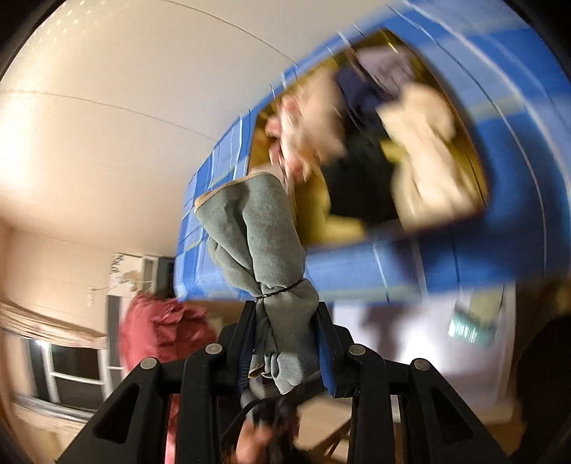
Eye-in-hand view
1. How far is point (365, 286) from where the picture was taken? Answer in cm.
Around 23.3 cm
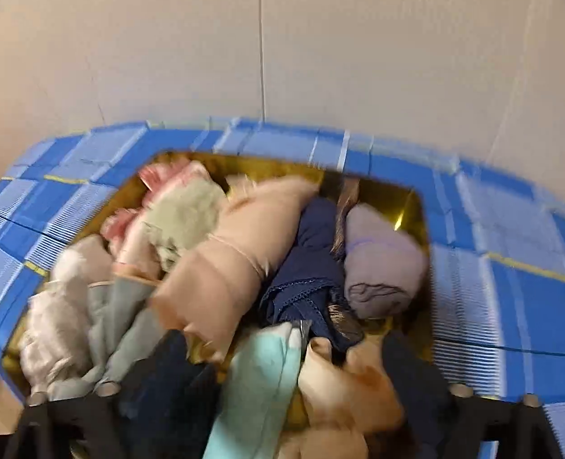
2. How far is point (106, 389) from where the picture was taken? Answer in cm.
Around 5.9 cm
